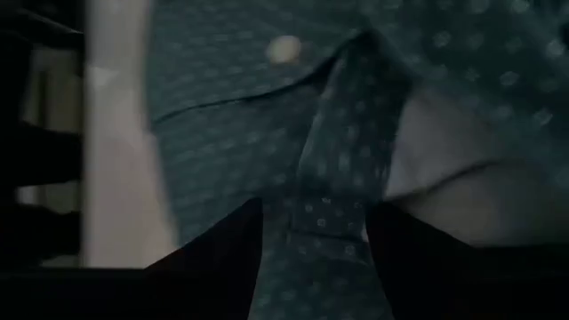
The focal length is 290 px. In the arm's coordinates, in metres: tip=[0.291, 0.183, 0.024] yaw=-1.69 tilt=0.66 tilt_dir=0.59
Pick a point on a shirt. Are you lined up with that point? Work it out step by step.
Shirt: pixel (333, 200)
Going straight down, the gripper lands at: (319, 209)
Offset right in the image ~ 0.006 m
Offset up in the image ~ 0.004 m
Image right, in the arm's axes = (cos(yaw), sin(yaw)) = (cos(-1.69), sin(-1.69)) = (-0.119, -0.993)
Image up, in the arm's axes = (-sin(yaw), cos(yaw)) = (0.993, -0.119)
Move = offset right * image right + offset up * image up = 0.006 * (-0.119, -0.993) + 0.004 * (0.993, -0.119) = (0.003, -0.006) m
Target = tip + move = (0.291, 0.183) + (0.003, -0.006) = (0.294, 0.177) m
Distance to move = sqrt(0.003**2 + (-0.006)**2) = 0.007 m
Lined up (within 0.02 m)? 0.007 < 0.02, so yes
